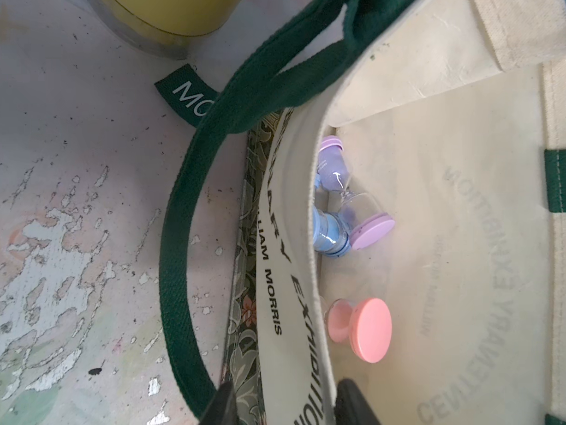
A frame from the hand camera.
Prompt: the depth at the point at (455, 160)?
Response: About 0.241 metres.

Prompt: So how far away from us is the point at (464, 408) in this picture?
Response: About 0.239 metres.

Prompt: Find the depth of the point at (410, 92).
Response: About 0.218 metres.

